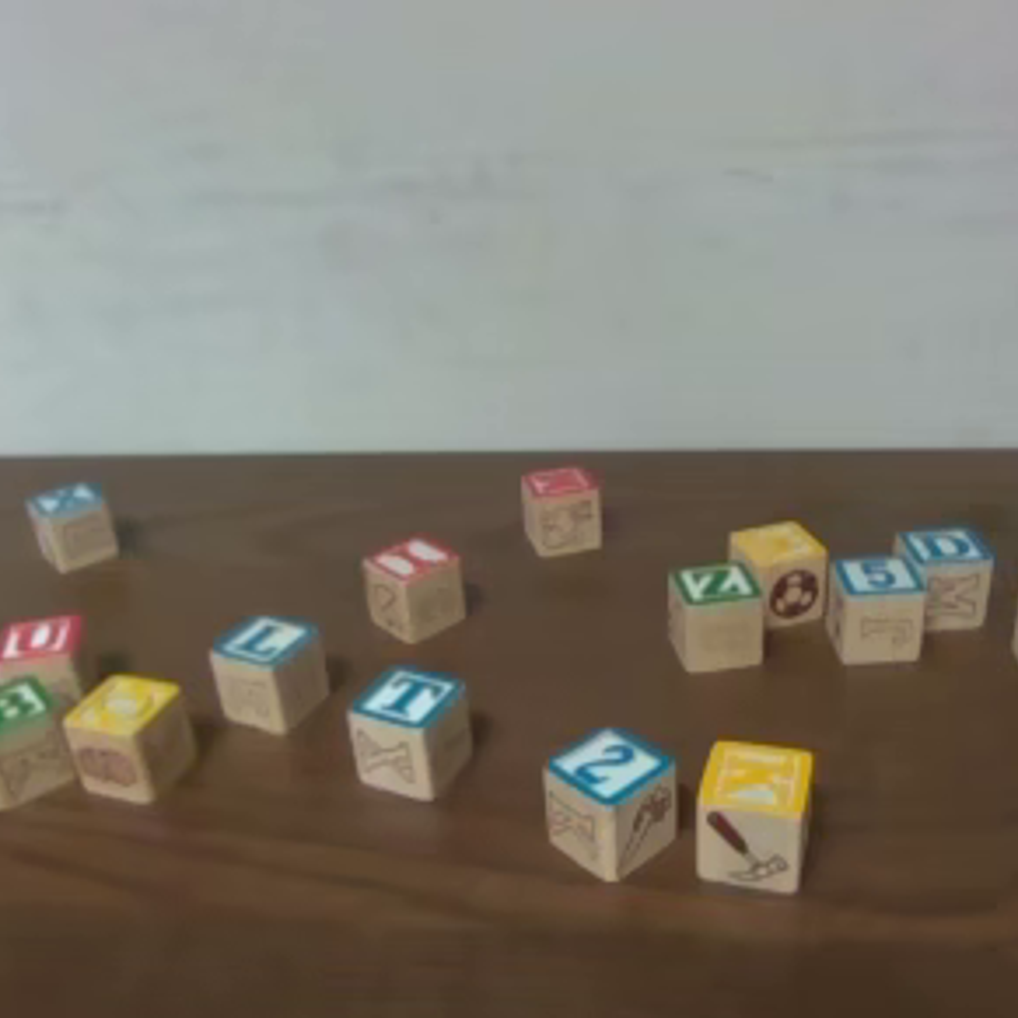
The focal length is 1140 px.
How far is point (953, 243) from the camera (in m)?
0.551
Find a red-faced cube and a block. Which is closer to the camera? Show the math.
Red-faced cube: at (40, 645), depth ~ 42.5 cm
Block: at (606, 781), depth ~ 33.4 cm
Comparison: 33.4 < 42.5
Closer: block
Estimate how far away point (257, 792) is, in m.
0.388
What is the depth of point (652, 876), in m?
0.343
